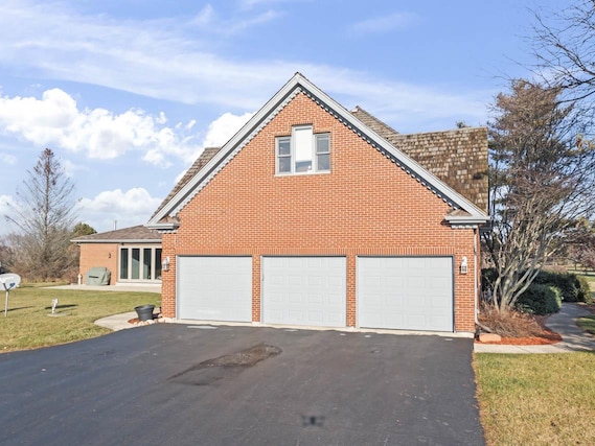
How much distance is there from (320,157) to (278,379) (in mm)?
8407

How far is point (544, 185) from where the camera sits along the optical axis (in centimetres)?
1548

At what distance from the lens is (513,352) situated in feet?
37.3

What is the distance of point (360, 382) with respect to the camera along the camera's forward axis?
885 cm

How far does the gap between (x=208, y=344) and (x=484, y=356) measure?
7143 millimetres

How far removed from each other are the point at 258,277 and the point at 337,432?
939 cm

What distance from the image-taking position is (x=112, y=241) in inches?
1285

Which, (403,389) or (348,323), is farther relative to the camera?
(348,323)

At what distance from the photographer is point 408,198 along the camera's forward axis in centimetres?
1418

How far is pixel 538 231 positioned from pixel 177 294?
1327 cm

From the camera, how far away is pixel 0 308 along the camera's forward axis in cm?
2050

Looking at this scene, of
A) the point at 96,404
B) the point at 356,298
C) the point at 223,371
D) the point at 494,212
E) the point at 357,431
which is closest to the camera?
the point at 357,431

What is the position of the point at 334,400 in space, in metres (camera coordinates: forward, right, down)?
(7.81, 0.63, 3.05)

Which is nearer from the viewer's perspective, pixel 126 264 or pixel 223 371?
pixel 223 371

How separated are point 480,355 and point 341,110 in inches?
335

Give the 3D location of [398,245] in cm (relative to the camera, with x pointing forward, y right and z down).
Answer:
(1410, 314, 71)

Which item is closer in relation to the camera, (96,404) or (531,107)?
(96,404)

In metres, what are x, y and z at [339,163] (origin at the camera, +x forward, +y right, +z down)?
(15.02, 1.38, -1.97)

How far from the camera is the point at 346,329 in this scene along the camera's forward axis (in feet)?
47.5

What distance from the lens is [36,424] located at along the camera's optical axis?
6792 mm

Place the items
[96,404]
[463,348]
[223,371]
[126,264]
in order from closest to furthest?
[96,404]
[223,371]
[463,348]
[126,264]

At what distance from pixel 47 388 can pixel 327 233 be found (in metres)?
8.92

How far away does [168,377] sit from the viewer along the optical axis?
9.34 metres
